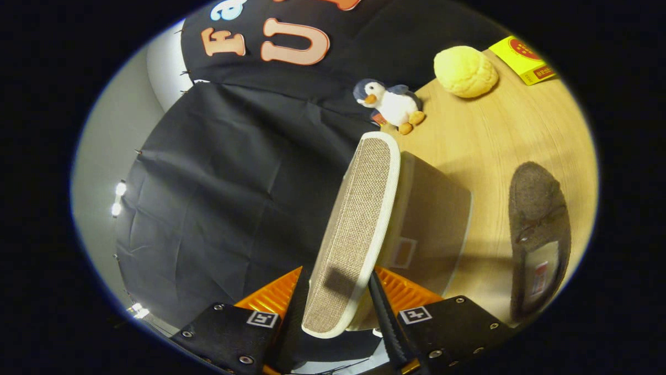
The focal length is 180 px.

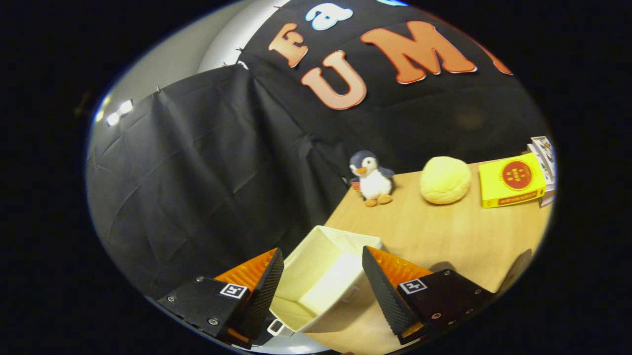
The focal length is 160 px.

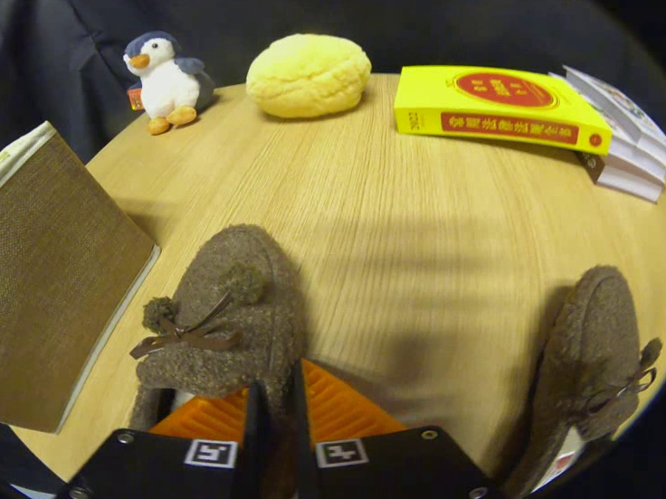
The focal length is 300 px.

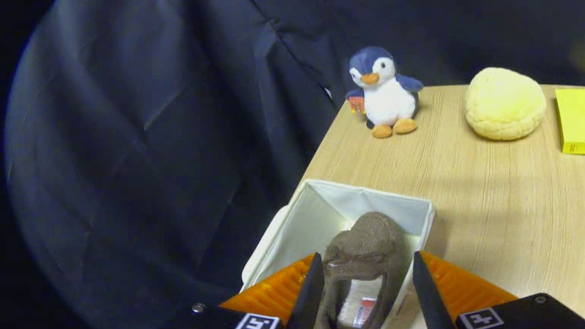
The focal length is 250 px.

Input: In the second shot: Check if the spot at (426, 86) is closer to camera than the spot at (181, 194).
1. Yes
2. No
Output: 1
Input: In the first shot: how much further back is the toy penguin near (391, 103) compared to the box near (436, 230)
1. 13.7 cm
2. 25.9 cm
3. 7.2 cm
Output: 2
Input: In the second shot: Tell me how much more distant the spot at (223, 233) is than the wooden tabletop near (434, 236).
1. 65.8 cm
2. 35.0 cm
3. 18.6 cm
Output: 2
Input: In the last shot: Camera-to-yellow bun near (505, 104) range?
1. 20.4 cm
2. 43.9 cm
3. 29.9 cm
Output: 3
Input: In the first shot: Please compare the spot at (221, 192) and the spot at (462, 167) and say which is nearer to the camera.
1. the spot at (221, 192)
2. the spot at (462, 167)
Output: 2
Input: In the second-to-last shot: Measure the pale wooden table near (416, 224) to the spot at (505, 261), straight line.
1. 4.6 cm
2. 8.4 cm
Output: 2
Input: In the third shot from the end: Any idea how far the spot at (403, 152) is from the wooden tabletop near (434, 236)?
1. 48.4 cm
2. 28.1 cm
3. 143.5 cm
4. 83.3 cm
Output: 1
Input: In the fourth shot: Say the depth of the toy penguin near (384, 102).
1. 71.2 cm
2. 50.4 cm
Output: 2
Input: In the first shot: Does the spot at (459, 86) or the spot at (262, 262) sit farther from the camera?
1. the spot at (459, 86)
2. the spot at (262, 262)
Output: 2
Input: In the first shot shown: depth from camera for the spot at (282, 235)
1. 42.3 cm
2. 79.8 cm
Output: 2
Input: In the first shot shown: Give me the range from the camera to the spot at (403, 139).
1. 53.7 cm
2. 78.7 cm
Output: 1
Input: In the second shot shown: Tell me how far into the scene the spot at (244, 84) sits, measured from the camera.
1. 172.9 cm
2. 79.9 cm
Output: 2
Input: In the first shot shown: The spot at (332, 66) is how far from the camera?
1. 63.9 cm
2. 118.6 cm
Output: 1
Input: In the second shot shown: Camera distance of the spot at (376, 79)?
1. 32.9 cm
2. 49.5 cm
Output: 2
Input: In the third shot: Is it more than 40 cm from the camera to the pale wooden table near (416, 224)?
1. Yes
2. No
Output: 2
